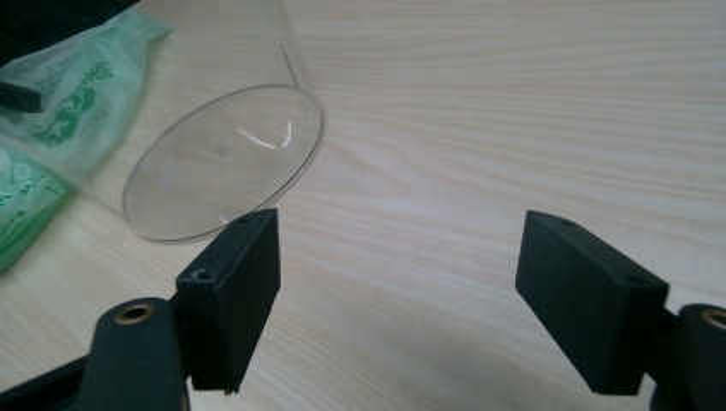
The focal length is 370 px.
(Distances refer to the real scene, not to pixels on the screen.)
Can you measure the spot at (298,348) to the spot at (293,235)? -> About 56 mm.
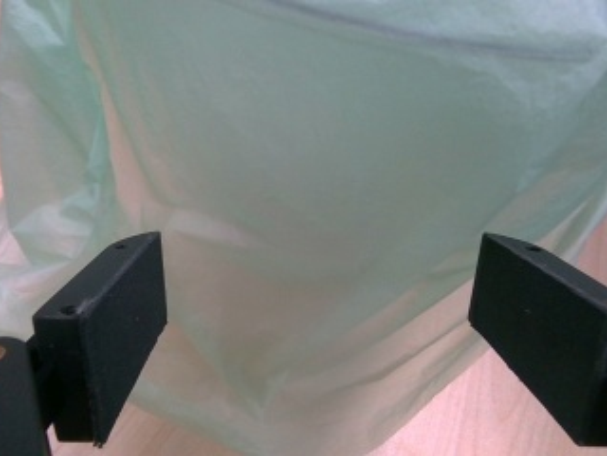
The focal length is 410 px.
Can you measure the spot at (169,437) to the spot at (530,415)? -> About 157 mm.
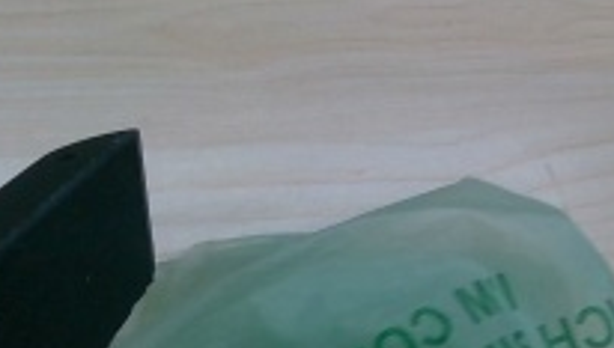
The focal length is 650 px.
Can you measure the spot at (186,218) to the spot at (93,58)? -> About 57 mm.
